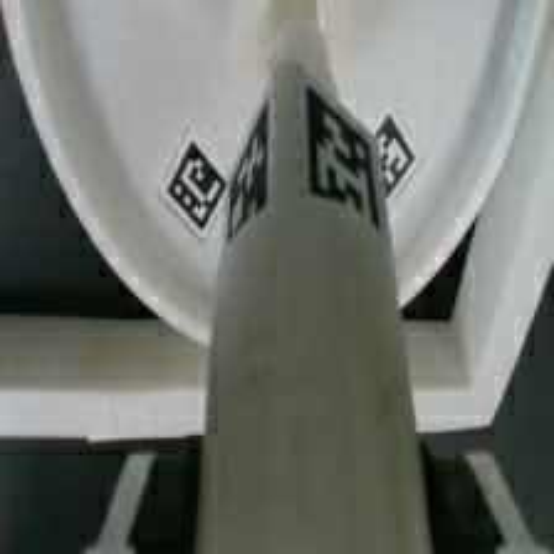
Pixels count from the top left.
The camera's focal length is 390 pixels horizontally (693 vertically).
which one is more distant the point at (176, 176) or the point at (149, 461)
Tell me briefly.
The point at (176, 176) is further away.
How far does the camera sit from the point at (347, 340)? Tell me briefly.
7.2 cm or so.
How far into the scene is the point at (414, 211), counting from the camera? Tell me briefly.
Looks like 19.6 cm.
